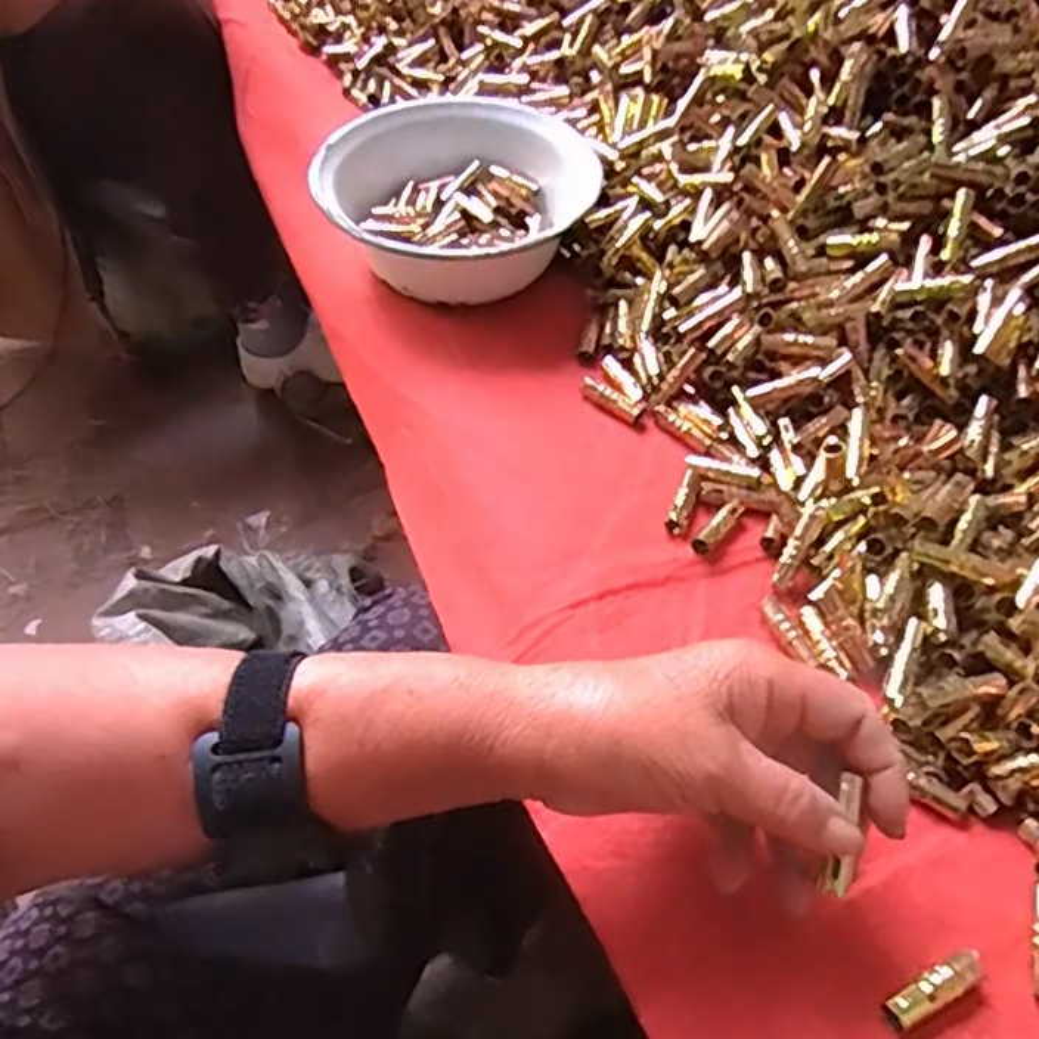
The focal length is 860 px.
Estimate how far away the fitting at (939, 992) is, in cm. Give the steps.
Edges: (888, 1021), (981, 960)
Physical size ≈ 3.9 cm
Apparent size = √((981 − 888)² + (1021 − 960)²) = 111 px
Depth = focal length × physical size ÷ apparent size = 860 × 3.9 ÷ 111 = 30.2 cm
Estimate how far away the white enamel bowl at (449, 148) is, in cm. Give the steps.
Edges: (307, 183), (602, 183)
Physical size ≈ 19.8 cm
Apparent size = 602 − 307 = 295 px
Depth = focal length × physical size ÷ apparent size = 860 × 19.8 ÷ 295 = 57.7 cm
